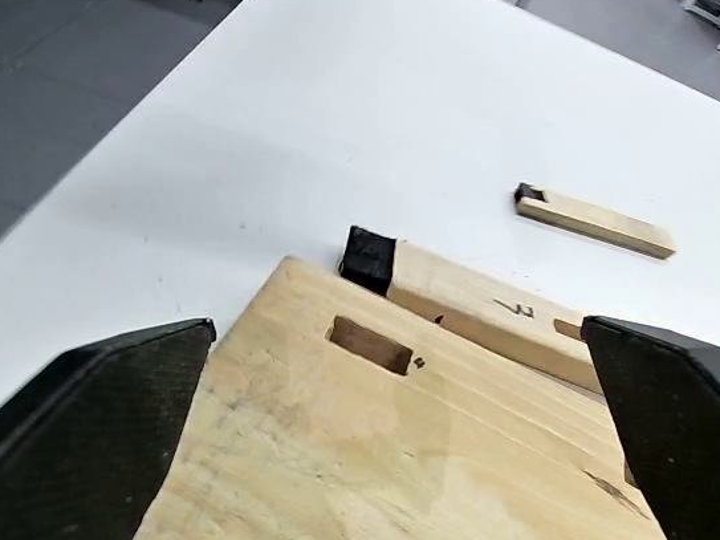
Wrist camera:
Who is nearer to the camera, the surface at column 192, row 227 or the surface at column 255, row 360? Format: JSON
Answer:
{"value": "surface at column 255, row 360"}
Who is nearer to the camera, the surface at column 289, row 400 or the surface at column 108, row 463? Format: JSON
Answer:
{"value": "surface at column 108, row 463"}
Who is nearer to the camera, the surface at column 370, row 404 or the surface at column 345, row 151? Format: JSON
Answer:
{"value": "surface at column 370, row 404"}
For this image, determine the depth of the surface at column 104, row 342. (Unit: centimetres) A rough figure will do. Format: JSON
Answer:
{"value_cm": 7}
